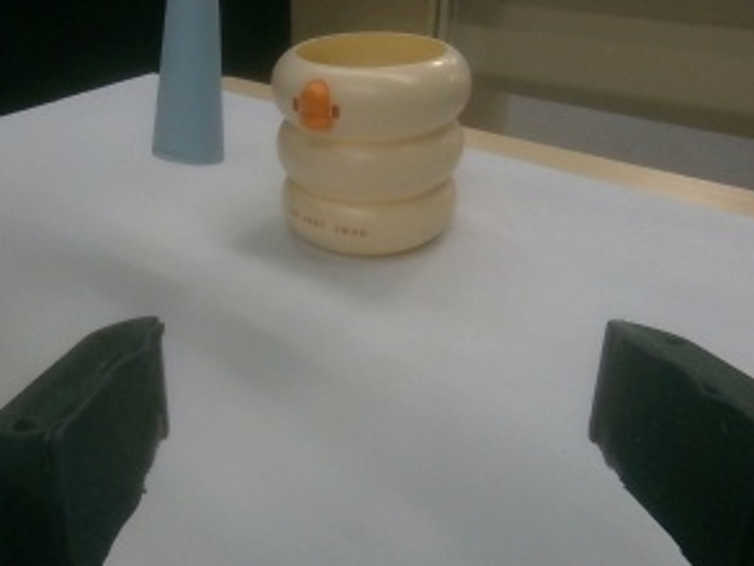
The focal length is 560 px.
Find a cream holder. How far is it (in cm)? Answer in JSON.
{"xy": [369, 86], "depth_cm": 25.7}
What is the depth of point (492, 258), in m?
0.313
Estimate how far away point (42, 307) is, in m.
0.284
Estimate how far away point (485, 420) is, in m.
0.221
